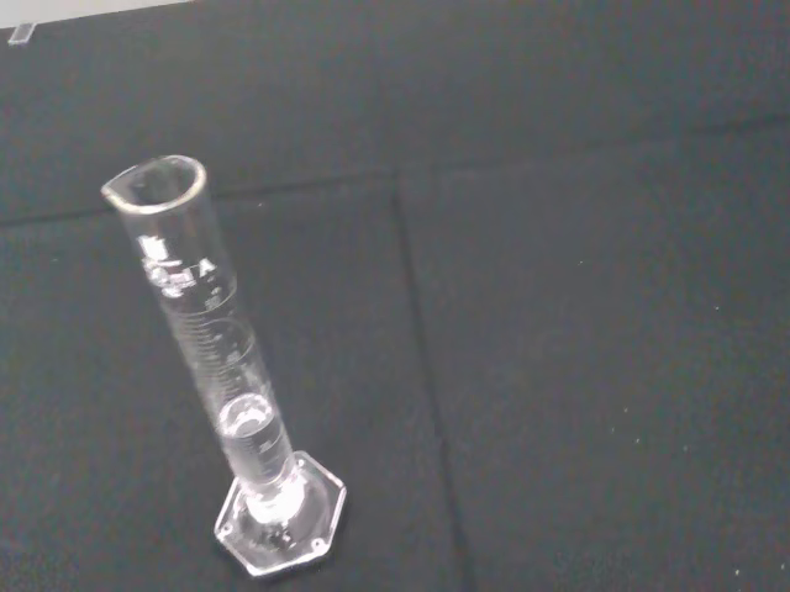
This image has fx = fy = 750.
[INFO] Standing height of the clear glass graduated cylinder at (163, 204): 0.20m.
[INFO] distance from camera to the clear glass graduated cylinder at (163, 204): 0.23m.
